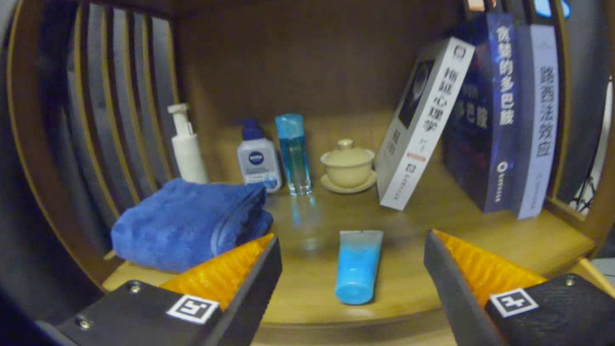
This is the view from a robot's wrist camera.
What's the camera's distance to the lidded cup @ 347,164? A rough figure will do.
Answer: 38 cm
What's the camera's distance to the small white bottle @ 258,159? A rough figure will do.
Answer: 43 cm
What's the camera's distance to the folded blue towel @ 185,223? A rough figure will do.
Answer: 26 cm
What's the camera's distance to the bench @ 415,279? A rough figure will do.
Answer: 23 cm
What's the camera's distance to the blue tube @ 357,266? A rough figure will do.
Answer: 22 cm
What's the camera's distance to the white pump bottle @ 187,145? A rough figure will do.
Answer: 40 cm
